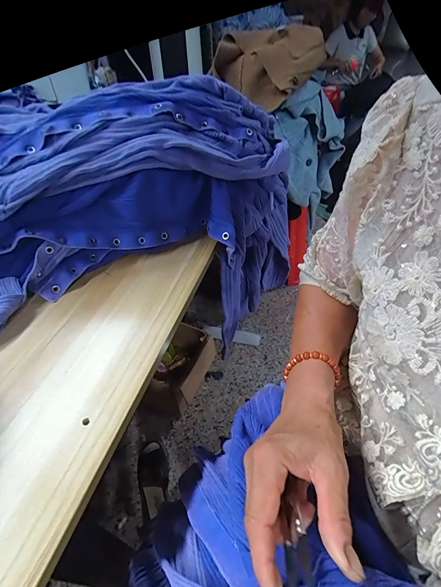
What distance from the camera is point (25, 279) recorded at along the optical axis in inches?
17.17

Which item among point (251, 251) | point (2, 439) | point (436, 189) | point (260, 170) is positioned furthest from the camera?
point (251, 251)

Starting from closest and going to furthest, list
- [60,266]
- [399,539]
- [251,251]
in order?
[399,539], [60,266], [251,251]

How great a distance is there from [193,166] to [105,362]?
11.54 inches

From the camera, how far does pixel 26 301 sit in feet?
1.420

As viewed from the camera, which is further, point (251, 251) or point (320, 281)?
point (251, 251)

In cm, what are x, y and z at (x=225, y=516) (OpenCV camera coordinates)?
(0.5, 22.4, 31.4)

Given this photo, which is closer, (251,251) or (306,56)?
(251,251)

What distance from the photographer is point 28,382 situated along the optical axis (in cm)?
34.7

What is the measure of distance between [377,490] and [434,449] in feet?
0.266

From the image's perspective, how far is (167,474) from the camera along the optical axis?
88.7cm

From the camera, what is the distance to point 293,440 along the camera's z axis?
9.55 inches

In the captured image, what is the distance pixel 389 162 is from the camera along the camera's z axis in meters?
0.224

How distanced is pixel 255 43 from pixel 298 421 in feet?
3.594

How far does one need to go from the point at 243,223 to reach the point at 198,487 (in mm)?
382

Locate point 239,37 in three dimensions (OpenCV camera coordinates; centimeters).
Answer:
(5.7, -77.5, 94.7)

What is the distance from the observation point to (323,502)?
220 millimetres

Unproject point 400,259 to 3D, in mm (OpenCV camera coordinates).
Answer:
(135, -26, 236)

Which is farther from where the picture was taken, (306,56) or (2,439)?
(306,56)

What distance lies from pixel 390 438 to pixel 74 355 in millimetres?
340

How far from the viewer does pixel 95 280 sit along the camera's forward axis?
47.1 cm

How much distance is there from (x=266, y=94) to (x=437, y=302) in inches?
38.75

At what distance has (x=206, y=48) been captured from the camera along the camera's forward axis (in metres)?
2.170
